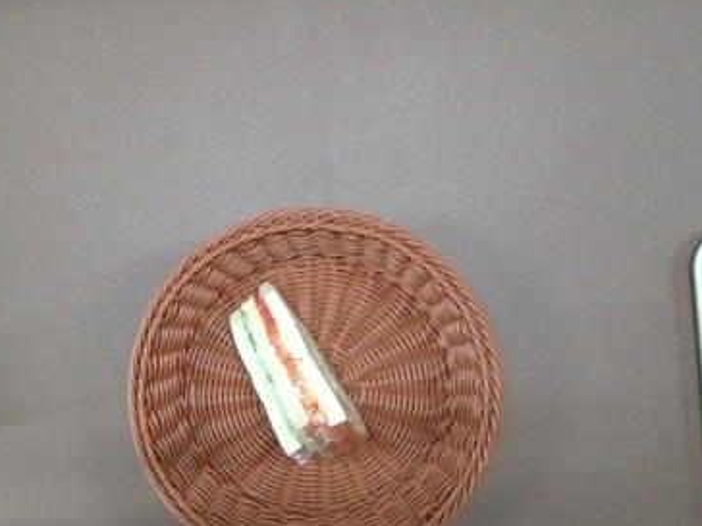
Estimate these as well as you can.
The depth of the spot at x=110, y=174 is sixty-three centimetres.
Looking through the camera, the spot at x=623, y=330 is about sixty-four centimetres away.
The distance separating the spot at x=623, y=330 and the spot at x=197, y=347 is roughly thirty-six centimetres.
